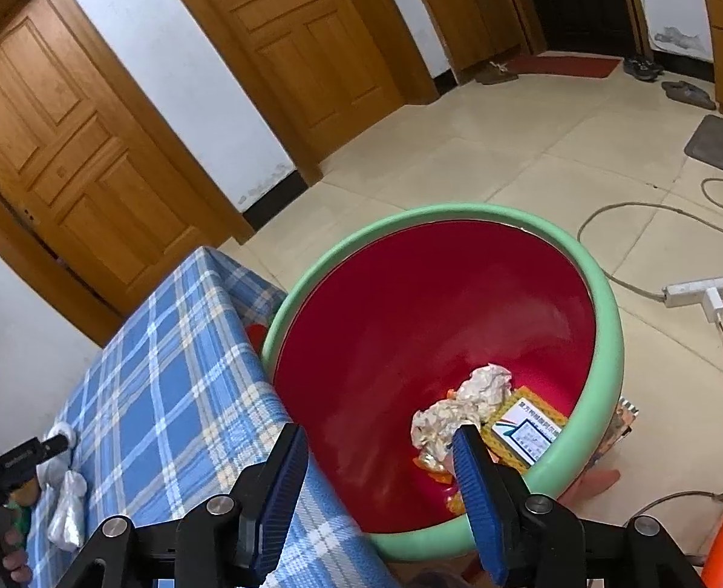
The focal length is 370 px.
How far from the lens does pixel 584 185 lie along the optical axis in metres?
0.990

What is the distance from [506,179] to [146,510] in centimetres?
130.2

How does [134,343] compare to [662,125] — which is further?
[662,125]

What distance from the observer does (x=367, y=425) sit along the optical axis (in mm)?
355

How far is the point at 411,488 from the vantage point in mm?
355

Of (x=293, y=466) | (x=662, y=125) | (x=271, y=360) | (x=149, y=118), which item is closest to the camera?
(x=293, y=466)

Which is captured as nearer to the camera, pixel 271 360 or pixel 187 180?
pixel 271 360

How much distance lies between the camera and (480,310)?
33.9cm

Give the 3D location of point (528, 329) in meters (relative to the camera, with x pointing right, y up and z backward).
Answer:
(0.156, -0.030, -0.325)

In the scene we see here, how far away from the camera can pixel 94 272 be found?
5.434 feet

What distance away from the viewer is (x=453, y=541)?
0.406 ft

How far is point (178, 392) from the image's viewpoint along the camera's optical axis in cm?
26.2

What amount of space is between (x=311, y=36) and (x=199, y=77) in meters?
0.708

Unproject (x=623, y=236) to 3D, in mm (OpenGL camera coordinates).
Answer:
(678, 172, -799)

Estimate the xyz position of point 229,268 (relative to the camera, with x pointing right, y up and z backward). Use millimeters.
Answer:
(-169, 35, -461)

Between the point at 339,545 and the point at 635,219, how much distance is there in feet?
3.505

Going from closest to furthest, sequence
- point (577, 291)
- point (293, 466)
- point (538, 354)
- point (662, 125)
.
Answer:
point (293, 466) → point (577, 291) → point (538, 354) → point (662, 125)

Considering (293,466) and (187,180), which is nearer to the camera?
(293,466)

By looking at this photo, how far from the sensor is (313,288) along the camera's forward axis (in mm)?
305

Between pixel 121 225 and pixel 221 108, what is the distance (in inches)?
30.85

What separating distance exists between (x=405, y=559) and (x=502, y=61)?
277.1 centimetres

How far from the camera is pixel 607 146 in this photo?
3.516 feet

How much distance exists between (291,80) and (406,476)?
199.1 cm
